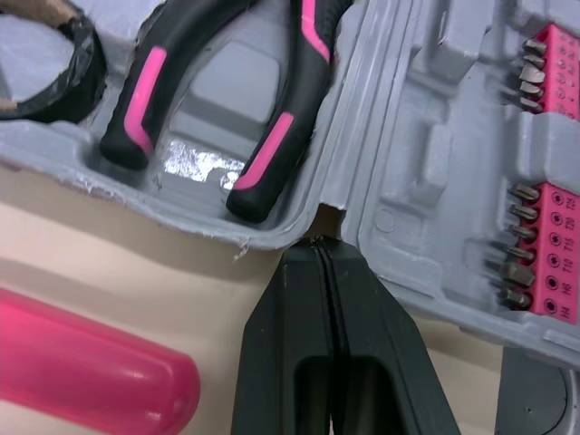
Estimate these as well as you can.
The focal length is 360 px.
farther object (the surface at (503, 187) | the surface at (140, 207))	The surface at (503, 187).
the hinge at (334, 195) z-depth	0.096 meters.
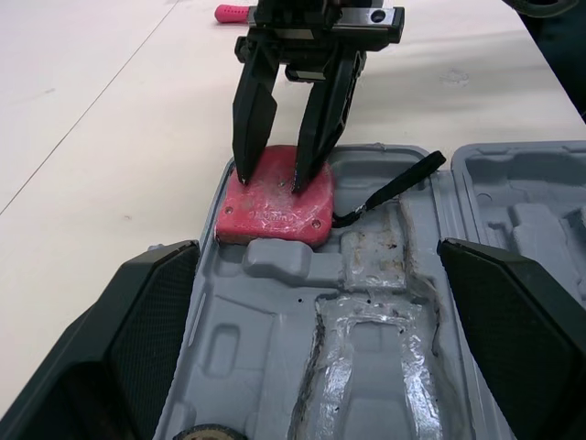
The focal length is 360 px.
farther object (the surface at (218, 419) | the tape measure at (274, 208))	The tape measure at (274, 208).
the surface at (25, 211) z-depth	0.266 meters.
